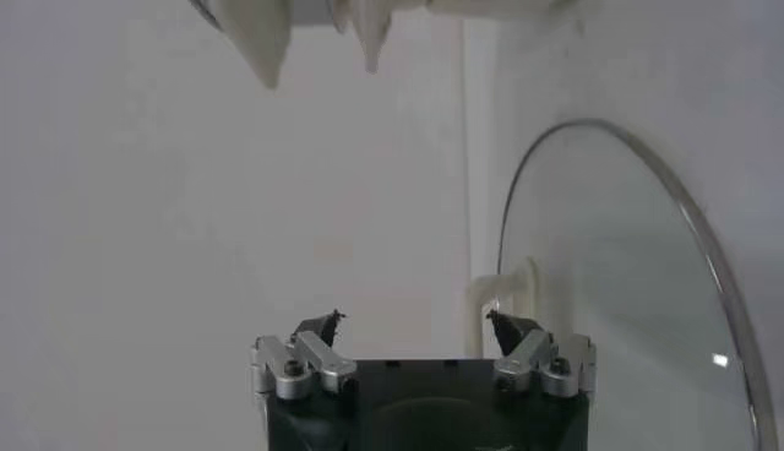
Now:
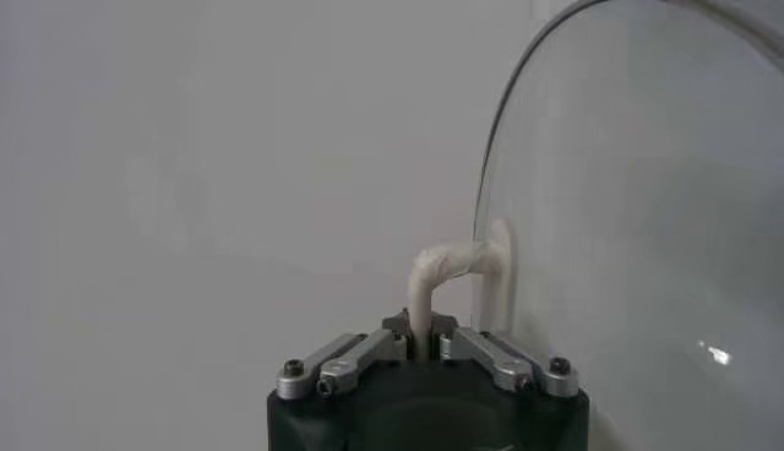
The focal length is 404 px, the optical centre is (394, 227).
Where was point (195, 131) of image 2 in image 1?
[162, 223]
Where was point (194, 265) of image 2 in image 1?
[152, 339]
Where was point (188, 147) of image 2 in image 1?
[155, 236]
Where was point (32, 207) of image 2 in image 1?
[7, 288]
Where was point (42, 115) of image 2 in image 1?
[28, 209]
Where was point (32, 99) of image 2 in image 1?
[21, 196]
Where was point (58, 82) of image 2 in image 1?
[46, 182]
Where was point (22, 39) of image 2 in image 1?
[20, 148]
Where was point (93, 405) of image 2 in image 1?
out of view
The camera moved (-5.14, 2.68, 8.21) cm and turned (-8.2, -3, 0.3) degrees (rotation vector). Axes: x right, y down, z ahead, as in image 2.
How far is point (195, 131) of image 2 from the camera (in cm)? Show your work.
Same point in image 1: (162, 223)
Lens distortion: small
Without the rotation = (162, 223) rotated by (8.2, 3, -0.3) degrees = (187, 167)
Shift in y = 167 - 131 = 36 px
Pixels from centre = 167 - 227 = -60 px
Depth = (focal length × move down - pixels from centre × move ahead) / shift = (404 × 2.68 - (-60) × 8.21) / 36 = (1082.72 - (-492.6)) / 36 = 1575.32 / 36 = 43.8 cm
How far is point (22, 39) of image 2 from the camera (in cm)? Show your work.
Same point in image 1: (20, 148)
Lens distortion: small
Without the rotation = (20, 148) rotated by (8.2, 3, -0.3) degrees = (44, 93)
Shift in y = 93 - 39 = 54 px
Pixels from centre = 93 - 227 = -134 px
Depth = (focal length × move down - pixels from centre × move ahead) / shift = (404 × 2.68 - (-134) × 8.21) / 54 = (1082.72 - (-1100.14)) / 54 = 2182.86 / 54 = 40.4 cm
